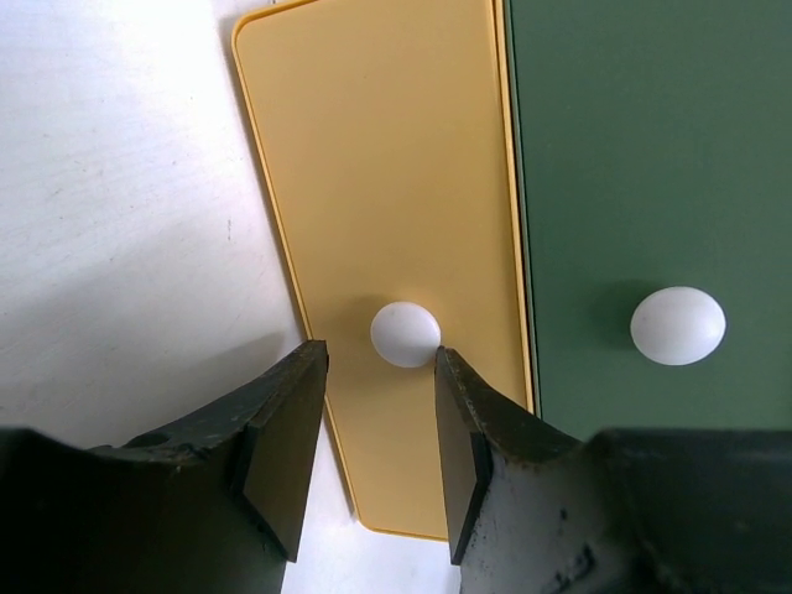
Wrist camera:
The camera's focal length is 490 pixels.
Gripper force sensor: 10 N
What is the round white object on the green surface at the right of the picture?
It looks like a round white knob.
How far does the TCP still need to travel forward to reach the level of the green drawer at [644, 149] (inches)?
0.6
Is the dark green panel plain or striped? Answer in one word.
Plain
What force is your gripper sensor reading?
My gripper force sensor reads 10 N.
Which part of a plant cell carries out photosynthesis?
The chloroplast
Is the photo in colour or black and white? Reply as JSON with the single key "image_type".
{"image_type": "colour"}
